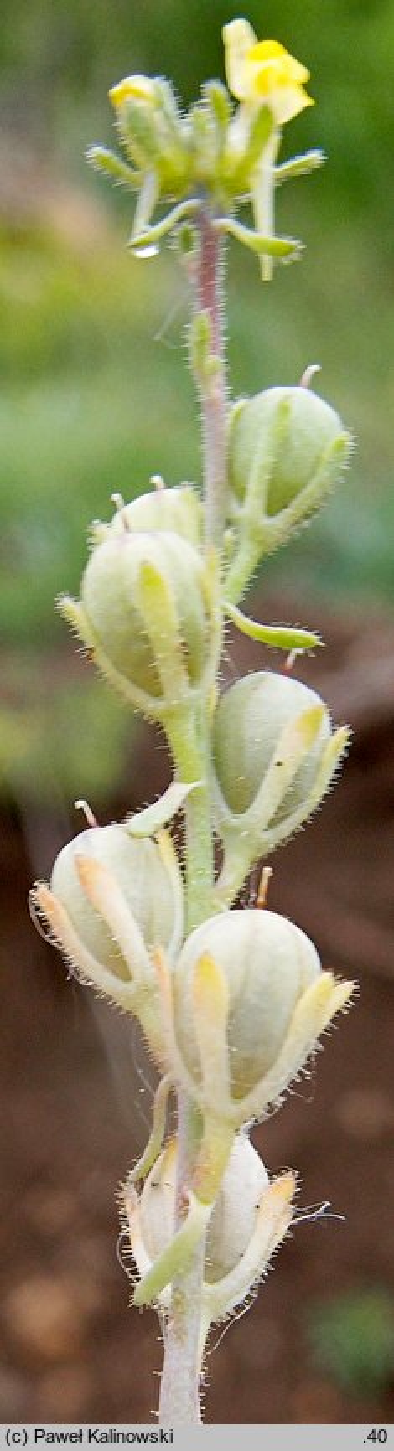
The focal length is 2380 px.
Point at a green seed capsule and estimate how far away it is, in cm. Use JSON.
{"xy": [250, 989], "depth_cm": 8.3}
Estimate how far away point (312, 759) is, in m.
0.089
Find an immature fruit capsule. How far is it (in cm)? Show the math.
Pixel: (245, 1021)
Edges: (202, 1198), (269, 913)
Span in pixels = √((269 − 202)² + (1198 − 913)²) = 293 px
Physical span ≈ 1.0 cm
Depth = focal length × physical span / span in pixels = 2380 × 1.0 / 293 = 8.1 cm
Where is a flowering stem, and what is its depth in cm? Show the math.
Pixel: (202, 826)
Edges: (185, 1421), (210, 215)
Span in pixels = √((210 − 185)² + (1421 − 215)²) = 1206 px
Physical span ≈ 4.4 cm
Depth = focal length × physical span / span in pixels = 2380 × 4.4 / 1206 = 8.7 cm
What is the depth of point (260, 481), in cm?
8.9
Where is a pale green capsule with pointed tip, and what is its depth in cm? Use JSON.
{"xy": [133, 885], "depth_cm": 8.7}
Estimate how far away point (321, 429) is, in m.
0.091
